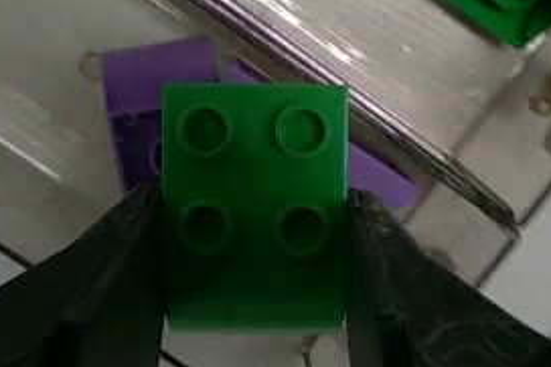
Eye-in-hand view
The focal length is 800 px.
For a viewer looking at a mirror reflection of this photo, which item sits on the left-hand side, the small purple plastic lego brick at x=375, y=171 or the small green plastic brick at x=254, y=155? Answer: the small purple plastic lego brick
In a left-right mirrored copy of the photo, which side of the small purple plastic lego brick at x=375, y=171 is the small green plastic brick at x=254, y=155 on, left or right? Answer: right
Suppose you list the objects from nearest to farthest relative to the camera. Is the small purple plastic lego brick at x=375, y=171 listed later than the small green plastic brick at x=254, y=155? Answer: yes
